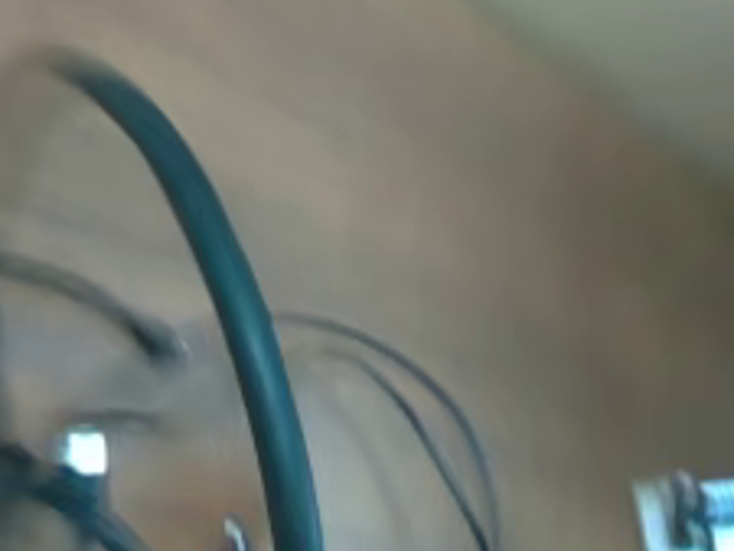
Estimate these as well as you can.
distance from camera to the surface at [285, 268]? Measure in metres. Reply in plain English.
The depth of the surface at [285, 268] is 0.474 metres.

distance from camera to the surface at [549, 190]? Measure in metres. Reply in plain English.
The depth of the surface at [549, 190] is 0.688 metres.

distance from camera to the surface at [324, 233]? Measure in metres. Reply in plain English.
The depth of the surface at [324, 233] is 0.502 metres.

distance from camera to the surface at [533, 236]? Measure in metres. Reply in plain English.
The depth of the surface at [533, 236] is 0.660 metres.

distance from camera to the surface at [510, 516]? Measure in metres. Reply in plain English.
The depth of the surface at [510, 516] is 0.578 metres.

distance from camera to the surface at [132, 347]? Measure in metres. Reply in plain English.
The depth of the surface at [132, 347] is 0.397 metres.

